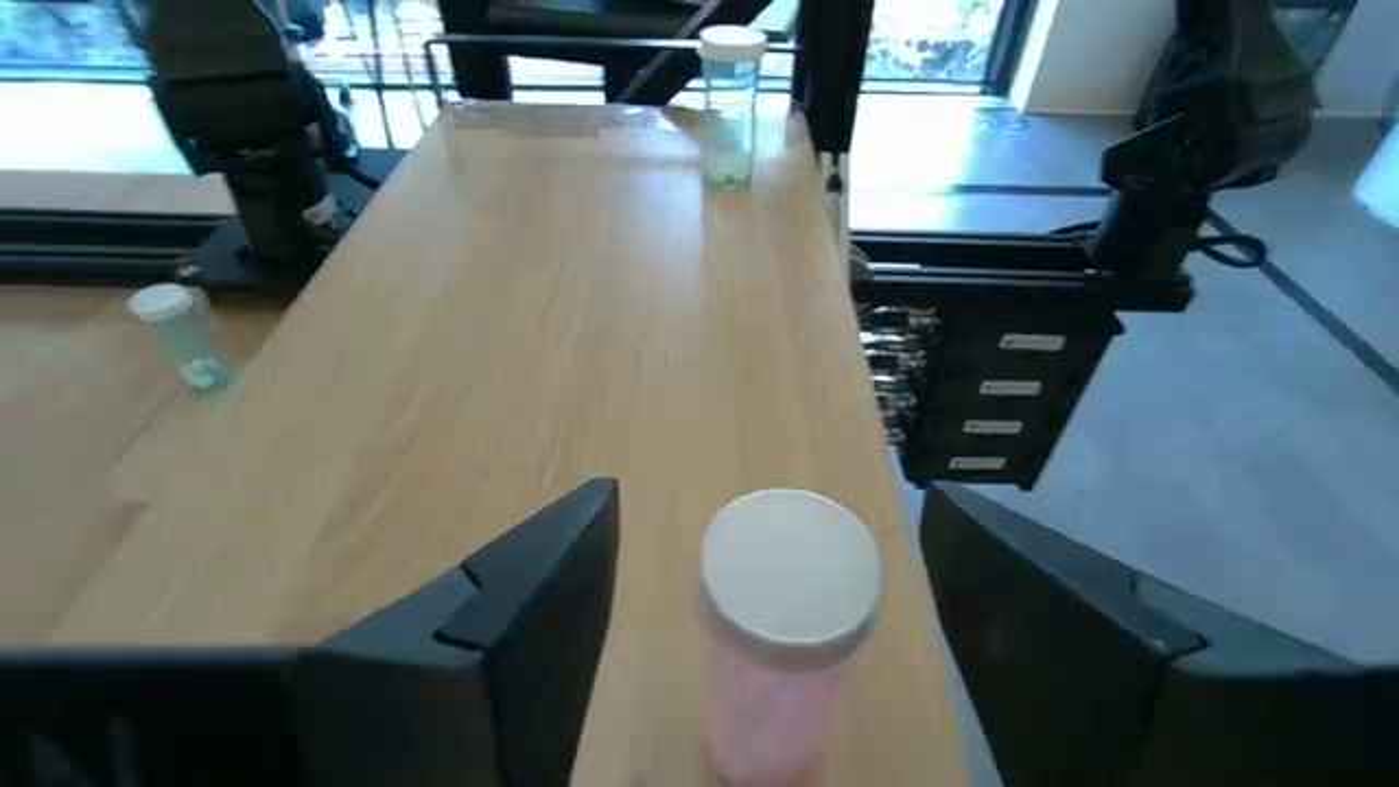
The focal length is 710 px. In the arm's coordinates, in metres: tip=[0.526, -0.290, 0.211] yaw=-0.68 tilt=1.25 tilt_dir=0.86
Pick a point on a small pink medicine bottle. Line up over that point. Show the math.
Small pink medicine bottle: pixel (790, 569)
Where the gripper would land: (771, 523)
Gap right in the image ≈ 0.003 m
Gap up in the image ≈ -0.010 m
Image right, in the arm's axes = (cos(yaw), sin(yaw)) = (cos(-0.68), sin(-0.68)) = (0.778, -0.629)
Image up, in the arm's axes = (-sin(yaw), cos(yaw)) = (0.629, 0.778)
Move = gap right × image right + gap up × image up = 0.003 × (0.778, -0.629) + (-0.010) × (0.629, 0.778) = (-0.004, -0.010) m
Target = tip + move = (0.526, -0.290) + (-0.004, -0.010) = (0.522, -0.300) m
Distance to move = √((-0.004)² + (-0.010)²) = 0.011 m
Lined up to begin with (within 0.02 m)? 0.011 < 0.02, so yes
